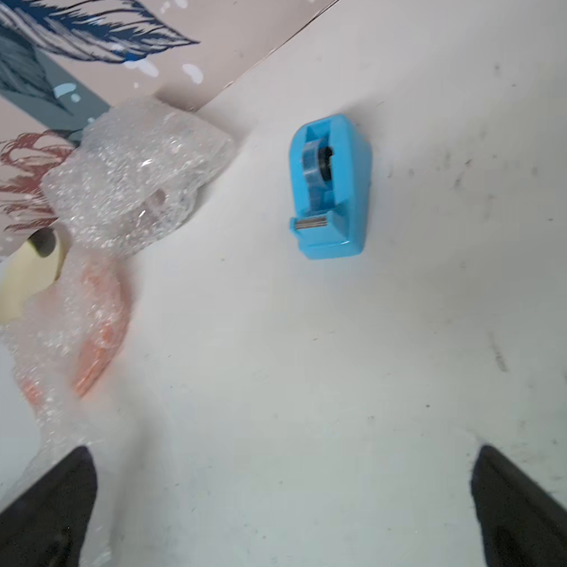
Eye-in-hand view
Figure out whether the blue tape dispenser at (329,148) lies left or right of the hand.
right
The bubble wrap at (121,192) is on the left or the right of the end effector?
left
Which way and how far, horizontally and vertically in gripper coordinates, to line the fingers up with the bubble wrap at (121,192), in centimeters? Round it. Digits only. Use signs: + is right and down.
-17, 3
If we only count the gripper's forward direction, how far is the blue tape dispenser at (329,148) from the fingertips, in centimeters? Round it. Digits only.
23
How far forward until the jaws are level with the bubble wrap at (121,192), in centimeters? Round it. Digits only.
30
